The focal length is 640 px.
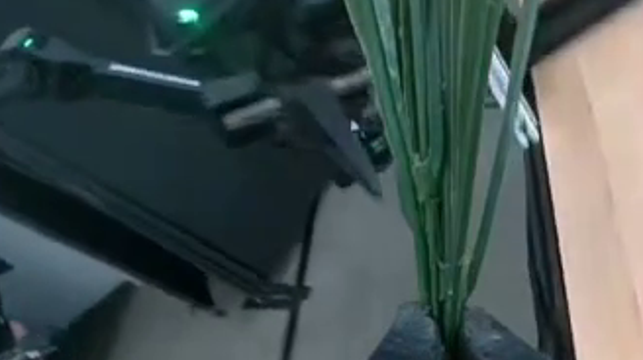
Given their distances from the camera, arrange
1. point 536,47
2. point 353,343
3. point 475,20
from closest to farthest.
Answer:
point 475,20 < point 536,47 < point 353,343

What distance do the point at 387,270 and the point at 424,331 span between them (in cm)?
202.4

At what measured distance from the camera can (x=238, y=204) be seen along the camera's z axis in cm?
250.5

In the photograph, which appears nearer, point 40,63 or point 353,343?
point 40,63

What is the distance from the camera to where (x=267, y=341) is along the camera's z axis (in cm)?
241.9

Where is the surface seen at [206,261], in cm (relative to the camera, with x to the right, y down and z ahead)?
(-42.5, 31.1, 245.3)

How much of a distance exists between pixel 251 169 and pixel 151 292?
1.478 meters

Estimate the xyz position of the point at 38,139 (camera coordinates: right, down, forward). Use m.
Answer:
(-0.887, -0.123, 2.126)

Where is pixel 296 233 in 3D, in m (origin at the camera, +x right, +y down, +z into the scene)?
(-0.093, 0.225, 2.649)

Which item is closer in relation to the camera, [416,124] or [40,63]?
[416,124]

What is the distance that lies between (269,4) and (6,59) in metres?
0.372

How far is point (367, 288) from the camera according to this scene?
83.26 inches

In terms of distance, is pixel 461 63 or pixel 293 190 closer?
pixel 461 63

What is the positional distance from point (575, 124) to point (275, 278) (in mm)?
2114

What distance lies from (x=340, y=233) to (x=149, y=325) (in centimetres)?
149.7

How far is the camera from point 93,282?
375.6 centimetres

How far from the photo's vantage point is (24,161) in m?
2.163

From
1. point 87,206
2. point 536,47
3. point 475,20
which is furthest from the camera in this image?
point 87,206

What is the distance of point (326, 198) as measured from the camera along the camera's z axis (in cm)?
271.5

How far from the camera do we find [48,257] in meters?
3.551

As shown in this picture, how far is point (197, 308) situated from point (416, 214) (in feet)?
10.051

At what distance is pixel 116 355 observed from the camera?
11.729 ft

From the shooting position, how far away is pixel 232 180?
8.183 feet
